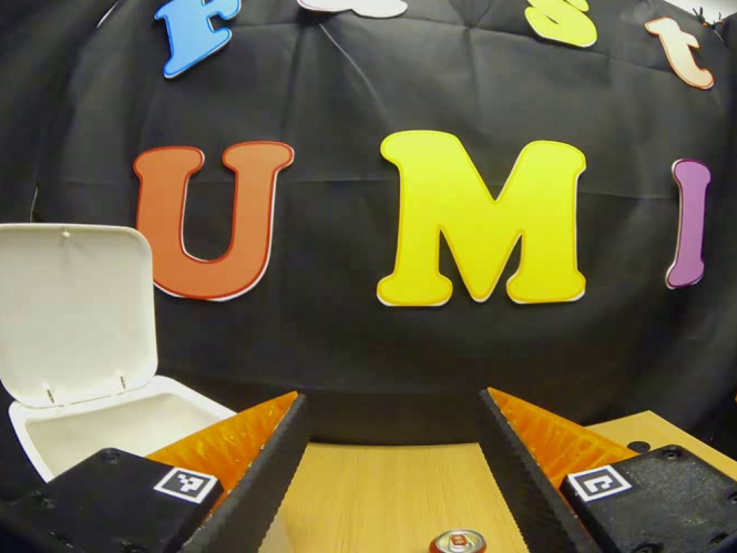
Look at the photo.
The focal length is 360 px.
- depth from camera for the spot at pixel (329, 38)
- 50.9 centimeters.
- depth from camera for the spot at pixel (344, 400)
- 56.1 centimeters.
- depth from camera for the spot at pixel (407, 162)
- 51.6 centimeters.
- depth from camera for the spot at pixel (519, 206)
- 51.3 centimeters.
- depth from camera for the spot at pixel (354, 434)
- 57.7 centimeters.
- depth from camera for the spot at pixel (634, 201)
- 49.3 centimeters.
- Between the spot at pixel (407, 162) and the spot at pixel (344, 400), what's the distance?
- 44.9 centimeters.
